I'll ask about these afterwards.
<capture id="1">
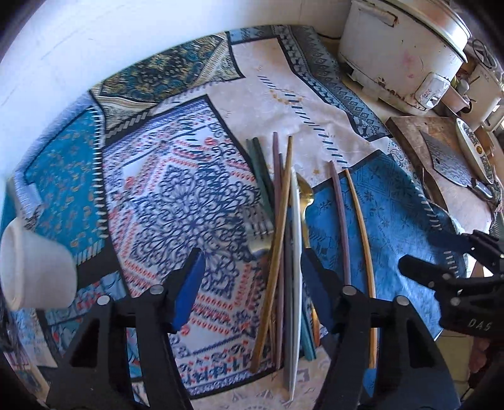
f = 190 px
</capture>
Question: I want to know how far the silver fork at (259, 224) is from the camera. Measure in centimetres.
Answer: Roughly 17.5cm

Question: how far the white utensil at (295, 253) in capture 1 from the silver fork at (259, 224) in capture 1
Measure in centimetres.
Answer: Roughly 4.1cm

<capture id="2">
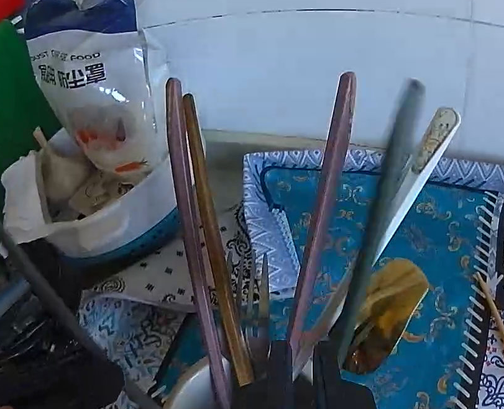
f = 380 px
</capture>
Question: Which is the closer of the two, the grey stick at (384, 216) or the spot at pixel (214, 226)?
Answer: The grey stick at (384, 216)

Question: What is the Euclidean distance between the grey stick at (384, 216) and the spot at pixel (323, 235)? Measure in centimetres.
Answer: Roughly 2.6cm

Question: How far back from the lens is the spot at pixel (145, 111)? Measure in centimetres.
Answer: Roughly 26.4cm

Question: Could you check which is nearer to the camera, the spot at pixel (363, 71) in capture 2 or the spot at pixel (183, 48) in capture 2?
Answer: The spot at pixel (363, 71) in capture 2

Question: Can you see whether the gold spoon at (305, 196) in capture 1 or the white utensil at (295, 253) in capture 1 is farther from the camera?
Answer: The gold spoon

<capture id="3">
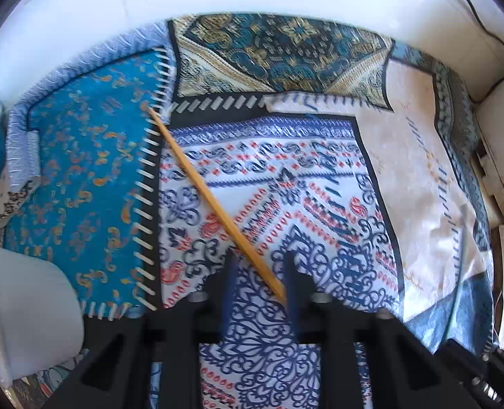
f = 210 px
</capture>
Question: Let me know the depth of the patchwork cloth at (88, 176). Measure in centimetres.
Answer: Roughly 13.7cm

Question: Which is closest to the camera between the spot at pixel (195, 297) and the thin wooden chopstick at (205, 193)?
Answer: The spot at pixel (195, 297)

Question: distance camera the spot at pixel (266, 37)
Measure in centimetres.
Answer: Roughly 15.6cm

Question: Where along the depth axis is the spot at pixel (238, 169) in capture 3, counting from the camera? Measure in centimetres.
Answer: Roughly 14.7cm

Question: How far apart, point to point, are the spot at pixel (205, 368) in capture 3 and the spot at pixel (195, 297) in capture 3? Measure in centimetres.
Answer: Roughly 7.1cm

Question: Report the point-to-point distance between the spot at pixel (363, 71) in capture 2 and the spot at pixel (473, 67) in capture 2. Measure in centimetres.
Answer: Roughly 8.4cm

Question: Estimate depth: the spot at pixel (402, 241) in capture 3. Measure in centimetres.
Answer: Roughly 13.7cm

